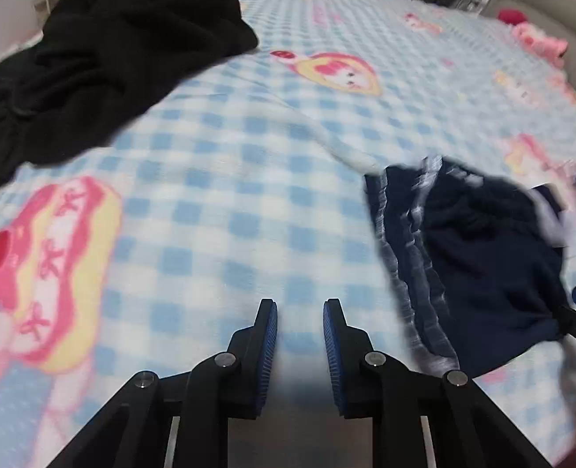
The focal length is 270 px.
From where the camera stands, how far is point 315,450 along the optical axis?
0.09m

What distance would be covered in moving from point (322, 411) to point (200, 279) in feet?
0.26

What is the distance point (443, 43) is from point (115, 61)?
0.71 m

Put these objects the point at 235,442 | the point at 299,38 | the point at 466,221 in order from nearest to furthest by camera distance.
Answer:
the point at 235,442 → the point at 466,221 → the point at 299,38

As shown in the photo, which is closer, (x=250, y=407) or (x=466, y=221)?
(x=250, y=407)

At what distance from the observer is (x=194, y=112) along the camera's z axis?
173 millimetres

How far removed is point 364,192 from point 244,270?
89 mm

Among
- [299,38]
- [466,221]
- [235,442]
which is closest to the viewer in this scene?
[235,442]

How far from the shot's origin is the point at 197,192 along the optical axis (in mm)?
142

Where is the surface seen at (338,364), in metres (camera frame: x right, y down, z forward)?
(0.016, 0.042, 0.081)

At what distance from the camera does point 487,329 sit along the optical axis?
0.11 meters

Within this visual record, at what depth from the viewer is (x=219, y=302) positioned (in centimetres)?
11.3

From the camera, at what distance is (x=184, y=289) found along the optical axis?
11.3 cm

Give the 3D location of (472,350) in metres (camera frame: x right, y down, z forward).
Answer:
(0.091, 0.058, 0.104)

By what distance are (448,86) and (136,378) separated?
46.6 centimetres

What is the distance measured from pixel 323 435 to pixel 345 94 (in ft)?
0.84

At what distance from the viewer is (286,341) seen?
0.11 m

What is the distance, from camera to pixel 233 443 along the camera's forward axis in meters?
0.08

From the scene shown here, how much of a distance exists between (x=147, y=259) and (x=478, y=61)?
2.495 ft

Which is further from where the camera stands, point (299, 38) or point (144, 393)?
point (299, 38)

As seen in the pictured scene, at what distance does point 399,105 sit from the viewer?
23.5cm

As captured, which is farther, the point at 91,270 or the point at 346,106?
the point at 346,106

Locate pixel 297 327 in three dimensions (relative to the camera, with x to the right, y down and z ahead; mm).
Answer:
(4, 41, 113)
